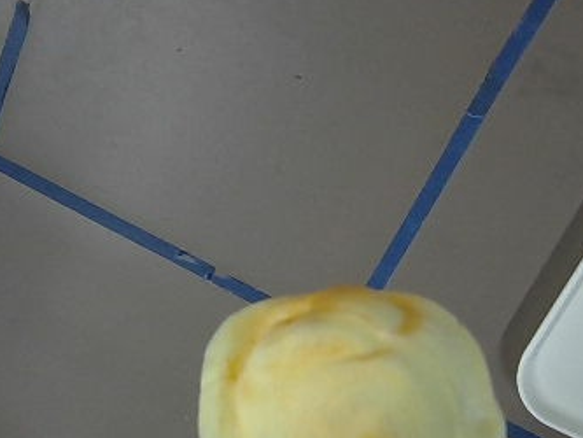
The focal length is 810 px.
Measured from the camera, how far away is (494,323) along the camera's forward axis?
46.5 centimetres

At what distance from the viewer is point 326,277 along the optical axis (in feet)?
1.558

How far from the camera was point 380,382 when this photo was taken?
0.175 m

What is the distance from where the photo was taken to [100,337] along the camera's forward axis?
516 mm

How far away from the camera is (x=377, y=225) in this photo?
46.0cm

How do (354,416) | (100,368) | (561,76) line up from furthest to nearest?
(100,368) > (561,76) > (354,416)

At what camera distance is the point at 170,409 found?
0.523 meters

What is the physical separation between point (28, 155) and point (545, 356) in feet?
1.069

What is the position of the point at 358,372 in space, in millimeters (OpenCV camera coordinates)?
(15, 34, 177)

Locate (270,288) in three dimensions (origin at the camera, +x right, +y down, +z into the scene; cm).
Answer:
(-1.3, 4.1, 48.4)

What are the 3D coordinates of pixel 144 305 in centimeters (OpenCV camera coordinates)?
(-9.1, 5.4, 50.3)

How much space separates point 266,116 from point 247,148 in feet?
0.071

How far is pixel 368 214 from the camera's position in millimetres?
459

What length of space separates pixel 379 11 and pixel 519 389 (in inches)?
8.97

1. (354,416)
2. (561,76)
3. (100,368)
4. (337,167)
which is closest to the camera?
(354,416)

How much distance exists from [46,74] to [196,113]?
0.296 ft

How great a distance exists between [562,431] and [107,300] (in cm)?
28.6

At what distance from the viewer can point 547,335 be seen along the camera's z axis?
45.8 centimetres

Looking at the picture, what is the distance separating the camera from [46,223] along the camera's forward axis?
49.7cm

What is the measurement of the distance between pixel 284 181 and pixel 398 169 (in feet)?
0.213

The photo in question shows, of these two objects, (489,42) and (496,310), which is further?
(496,310)

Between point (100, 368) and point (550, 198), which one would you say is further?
point (100, 368)
